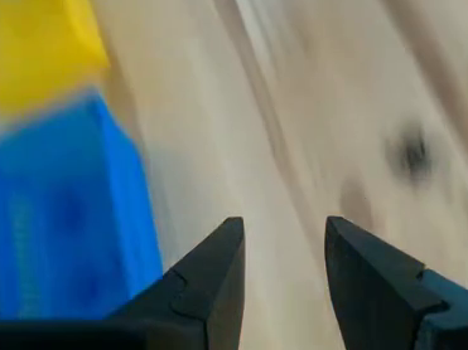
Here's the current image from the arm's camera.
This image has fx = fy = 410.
> After a horizontal flip (left swapped with right), which half of the image would the part of the yellow basket at (x=18, y=44) be in, left or right? Answer in JSON.
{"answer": "right"}
> If you guide a person sharing the camera's view toward the blue basket at (x=54, y=251) by clock directions, with 12 straight ahead, is it closer to 3 o'clock or 9 o'clock? Answer in JSON.
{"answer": "9 o'clock"}
